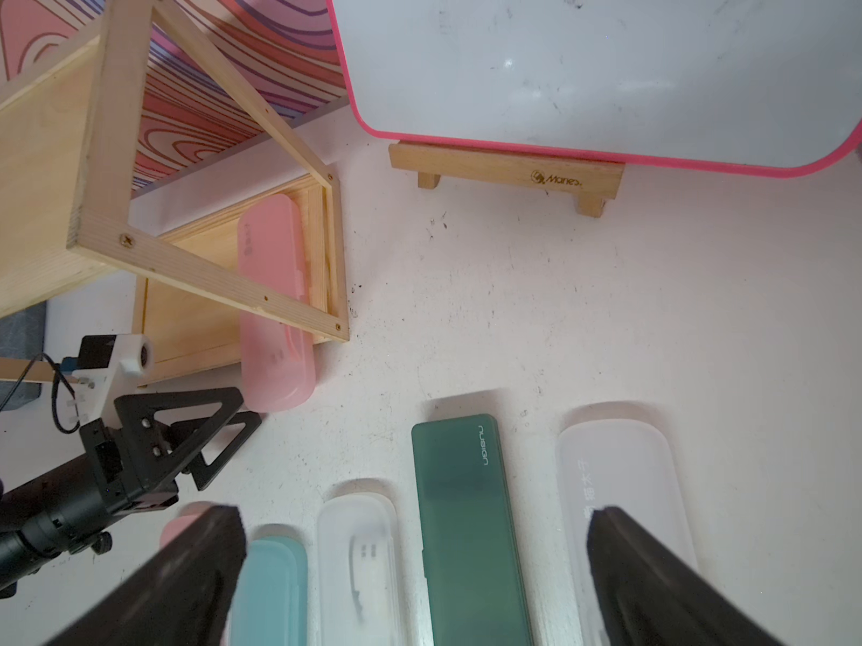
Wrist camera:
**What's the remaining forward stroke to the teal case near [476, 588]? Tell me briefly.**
Roughly 91 millimetres ahead of the tips.

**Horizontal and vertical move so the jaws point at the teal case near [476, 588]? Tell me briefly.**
39 millimetres right and 188 millimetres down, roughly.

